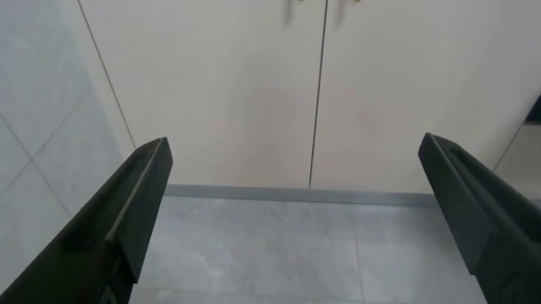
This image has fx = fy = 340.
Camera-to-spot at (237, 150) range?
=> About 794mm
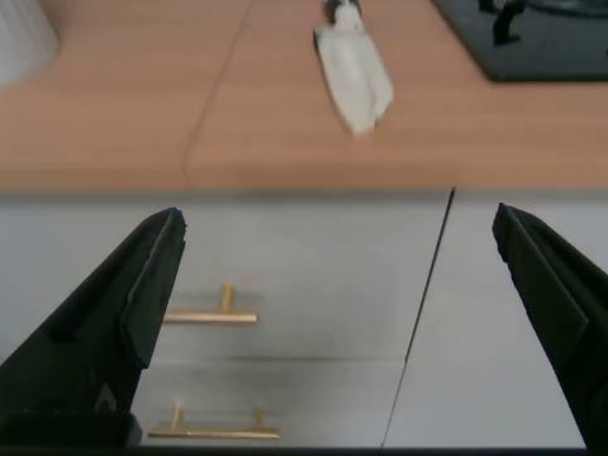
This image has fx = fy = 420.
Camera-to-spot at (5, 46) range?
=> About 304mm
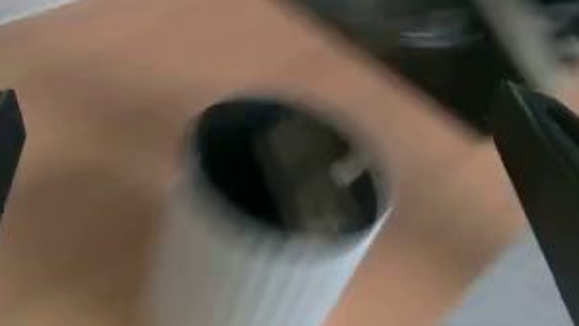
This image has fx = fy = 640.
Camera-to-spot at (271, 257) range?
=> About 369mm
